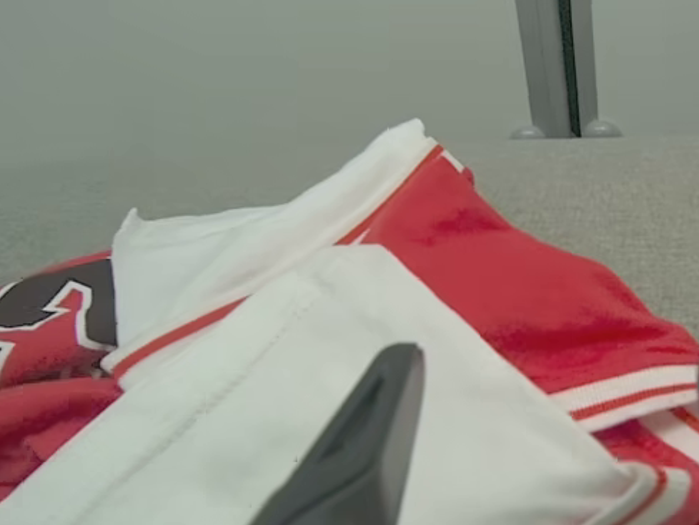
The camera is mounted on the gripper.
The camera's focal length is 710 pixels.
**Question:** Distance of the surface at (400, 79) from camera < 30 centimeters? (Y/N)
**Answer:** N.

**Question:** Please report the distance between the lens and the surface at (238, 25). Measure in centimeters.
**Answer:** 73.3 centimeters.

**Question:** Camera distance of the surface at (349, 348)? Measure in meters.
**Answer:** 0.193 meters.

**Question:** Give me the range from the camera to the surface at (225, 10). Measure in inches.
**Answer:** 28.7 inches.

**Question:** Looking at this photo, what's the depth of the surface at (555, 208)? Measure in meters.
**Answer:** 0.296 meters.

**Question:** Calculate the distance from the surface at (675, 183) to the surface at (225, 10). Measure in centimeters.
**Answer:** 53.8 centimeters.

